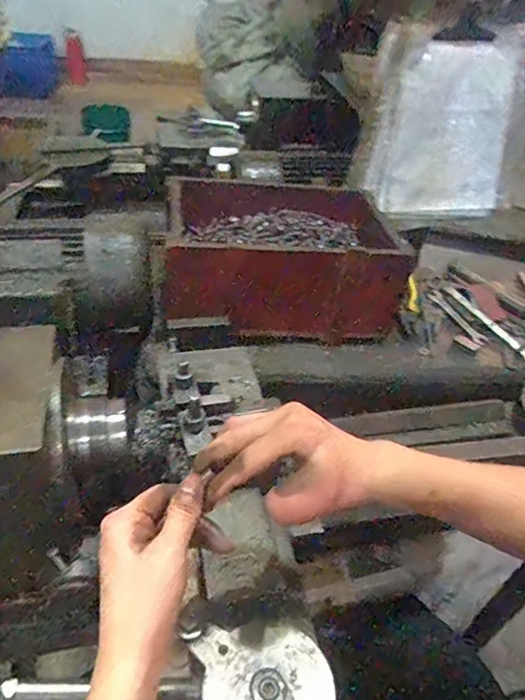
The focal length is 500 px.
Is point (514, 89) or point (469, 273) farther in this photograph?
point (469, 273)

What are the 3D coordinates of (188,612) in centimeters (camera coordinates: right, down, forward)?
(-6.2, 21.9, 41.3)

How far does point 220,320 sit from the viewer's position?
2.132ft

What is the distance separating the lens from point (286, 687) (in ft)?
1.241

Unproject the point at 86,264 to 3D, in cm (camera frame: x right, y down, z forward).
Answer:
(-24.1, -11.8, 69.1)

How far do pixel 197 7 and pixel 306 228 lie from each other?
61.9cm

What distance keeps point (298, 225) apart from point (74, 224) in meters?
0.335

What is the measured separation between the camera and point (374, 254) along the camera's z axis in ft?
2.781

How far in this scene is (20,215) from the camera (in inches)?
28.46

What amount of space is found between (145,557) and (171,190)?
2.098 feet

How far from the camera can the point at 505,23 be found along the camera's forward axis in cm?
71.0

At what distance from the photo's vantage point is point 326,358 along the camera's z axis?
79.3 centimetres

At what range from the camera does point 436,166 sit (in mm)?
946

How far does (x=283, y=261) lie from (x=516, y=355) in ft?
1.314

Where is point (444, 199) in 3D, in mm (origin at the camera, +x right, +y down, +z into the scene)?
(355, -293, 1000)

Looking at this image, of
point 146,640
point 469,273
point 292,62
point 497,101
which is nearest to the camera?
point 146,640

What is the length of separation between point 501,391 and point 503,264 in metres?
0.357

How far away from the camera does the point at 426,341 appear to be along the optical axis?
2.714 ft

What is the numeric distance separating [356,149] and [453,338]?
1.341 ft

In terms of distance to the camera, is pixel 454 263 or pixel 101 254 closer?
pixel 101 254

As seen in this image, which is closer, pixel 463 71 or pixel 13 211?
pixel 13 211

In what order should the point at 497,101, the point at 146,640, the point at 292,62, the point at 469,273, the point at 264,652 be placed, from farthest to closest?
the point at 292,62 → the point at 469,273 → the point at 497,101 → the point at 264,652 → the point at 146,640

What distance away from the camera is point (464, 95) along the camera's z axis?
85.8 centimetres
